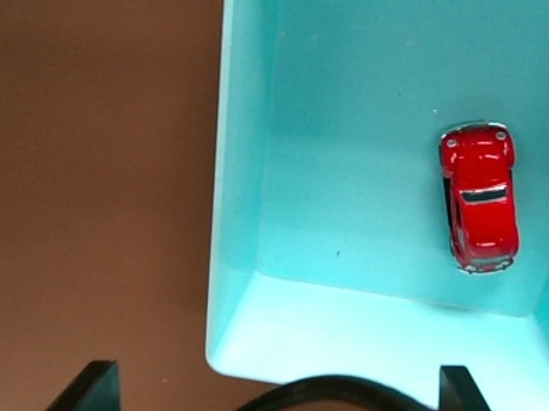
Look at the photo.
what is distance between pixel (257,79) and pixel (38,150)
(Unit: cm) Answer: The Euclidean distance from pixel (257,79) to pixel (38,150) measures 18 centimetres.
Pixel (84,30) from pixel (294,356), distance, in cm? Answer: The distance of pixel (84,30) from pixel (294,356) is about 25 centimetres.
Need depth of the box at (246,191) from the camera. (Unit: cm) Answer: Along the camera's viewing axis, the box at (246,191) is 36 centimetres out.
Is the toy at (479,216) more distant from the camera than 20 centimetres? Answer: Yes
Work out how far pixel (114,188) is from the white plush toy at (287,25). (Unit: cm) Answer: This photo doesn't show any white plush toy.
